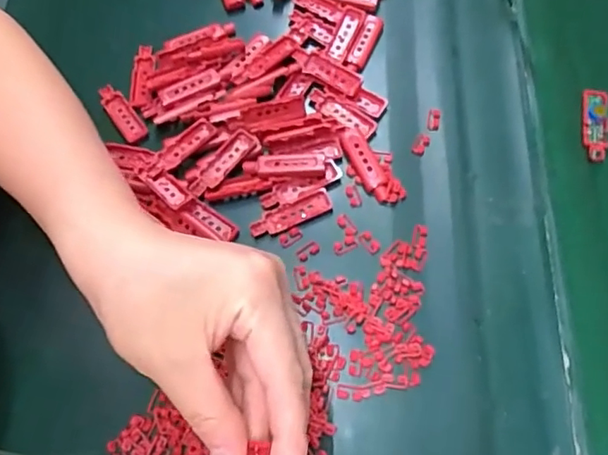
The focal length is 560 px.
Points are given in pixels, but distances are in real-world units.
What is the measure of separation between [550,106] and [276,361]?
296 mm

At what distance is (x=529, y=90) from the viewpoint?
0.401 m

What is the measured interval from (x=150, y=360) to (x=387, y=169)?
210 millimetres

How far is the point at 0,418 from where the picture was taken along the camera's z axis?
12.98 inches

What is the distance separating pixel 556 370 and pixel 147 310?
230mm

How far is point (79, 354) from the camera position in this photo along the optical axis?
33.9 cm

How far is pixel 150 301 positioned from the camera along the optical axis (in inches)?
8.91

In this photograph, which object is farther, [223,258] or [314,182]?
[314,182]

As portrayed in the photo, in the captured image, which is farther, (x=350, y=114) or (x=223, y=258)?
(x=350, y=114)

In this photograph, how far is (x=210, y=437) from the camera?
0.740 feet

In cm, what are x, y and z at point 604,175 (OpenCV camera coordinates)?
(20.2, -3.5, 37.4)

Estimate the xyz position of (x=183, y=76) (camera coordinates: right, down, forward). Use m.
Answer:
(-0.086, -0.108, 0.399)

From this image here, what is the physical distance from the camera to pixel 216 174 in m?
0.371

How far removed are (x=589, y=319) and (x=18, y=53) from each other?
36.7cm

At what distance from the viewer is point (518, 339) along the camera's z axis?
1.060 ft

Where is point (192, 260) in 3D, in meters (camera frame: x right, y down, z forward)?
(-0.045, 0.013, 0.226)

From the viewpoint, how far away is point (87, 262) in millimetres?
239

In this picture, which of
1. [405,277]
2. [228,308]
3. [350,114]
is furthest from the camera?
[350,114]

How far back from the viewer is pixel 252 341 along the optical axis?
21.4 cm

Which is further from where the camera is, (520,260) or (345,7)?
(345,7)

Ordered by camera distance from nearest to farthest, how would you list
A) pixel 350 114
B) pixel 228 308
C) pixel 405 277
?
pixel 228 308
pixel 405 277
pixel 350 114

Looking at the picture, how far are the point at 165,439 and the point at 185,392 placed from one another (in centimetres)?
10.6

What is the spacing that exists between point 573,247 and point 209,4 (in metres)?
0.326
